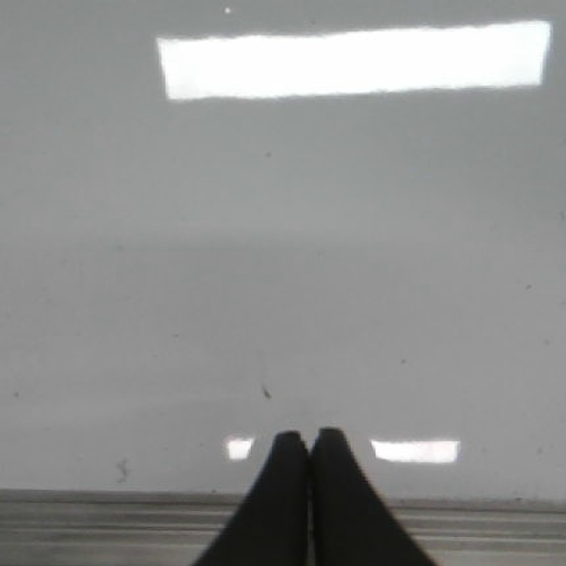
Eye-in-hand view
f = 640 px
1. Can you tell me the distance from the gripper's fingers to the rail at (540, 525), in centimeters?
7.8 cm
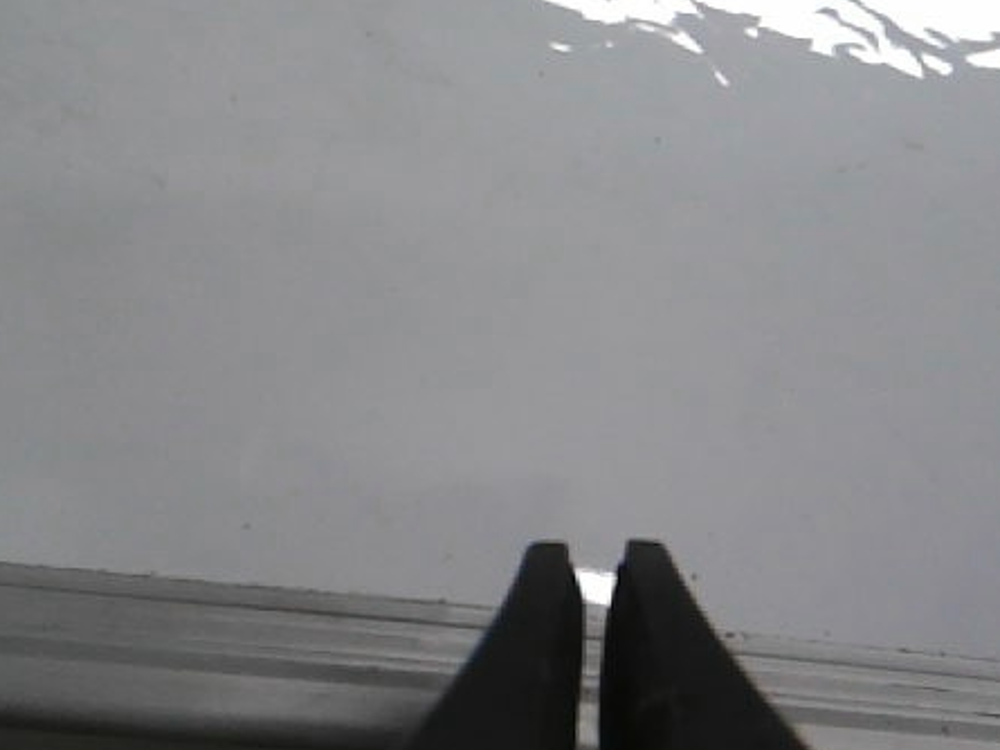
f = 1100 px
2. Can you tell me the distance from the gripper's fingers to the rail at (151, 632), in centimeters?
6.7 cm
